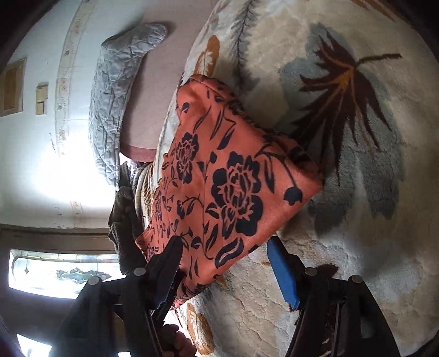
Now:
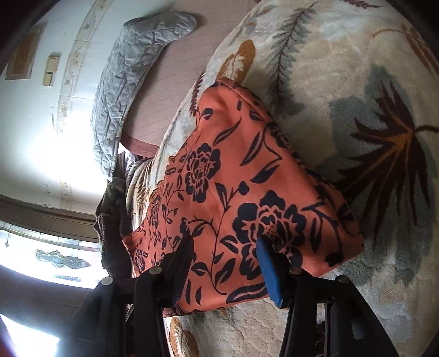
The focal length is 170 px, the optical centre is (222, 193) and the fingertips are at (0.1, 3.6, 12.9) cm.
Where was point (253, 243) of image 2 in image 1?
[227, 204]
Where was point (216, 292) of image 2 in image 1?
[206, 259]
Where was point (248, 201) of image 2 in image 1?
[218, 167]
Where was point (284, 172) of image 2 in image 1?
[238, 132]
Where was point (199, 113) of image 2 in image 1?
[180, 109]
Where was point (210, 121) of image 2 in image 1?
[188, 113]
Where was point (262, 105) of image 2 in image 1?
[226, 89]
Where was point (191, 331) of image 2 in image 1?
[202, 313]
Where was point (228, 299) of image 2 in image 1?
[216, 263]
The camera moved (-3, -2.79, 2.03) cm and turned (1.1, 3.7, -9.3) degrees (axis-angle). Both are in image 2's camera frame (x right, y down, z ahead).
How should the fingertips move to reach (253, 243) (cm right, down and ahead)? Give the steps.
Match in image 1: (227, 204)
Lens distortion: small
With the camera's turn undone = (227, 204) rotated by (-1.1, -3.7, 9.3) degrees = (214, 207)
Parallax in x = 214 - 253 = -39 px
Pixels from centre = 214 - 222 = -8 px
Depth = (focal length × move right - pixels from centre × move ahead) / parallax = (170 × (-3) - (-8) × 2.03) / (-39) = (-510 - (-16.24)) / (-39) = -493.76 / (-39) = 12.7 cm
Right of the camera ≈ 2.4 cm
Down from the camera ≈ 3.9 cm
From the fingertips = (right, down, depth) - fingertips = (2.4, 3.9, 12.7) - (0.1, 3.6, 12.9) = (2.3, 0.3, -0.2) cm
Between the fingers? maybe
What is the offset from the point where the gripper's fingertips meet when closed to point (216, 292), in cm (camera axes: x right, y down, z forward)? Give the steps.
Match in image 1: (206, 259)
Lens distortion: too large to triangulate
Depth by eye ≈ 14.2 cm
Right of the camera ≈ -0.6 cm
Down from the camera ≈ 9.4 cm
From the fingertips = (right, down, depth) - fingertips = (-0.6, 9.4, 14.2) - (0.1, 3.6, 12.9) = (-0.7, 5.8, 1.3) cm
Between the fingers? no
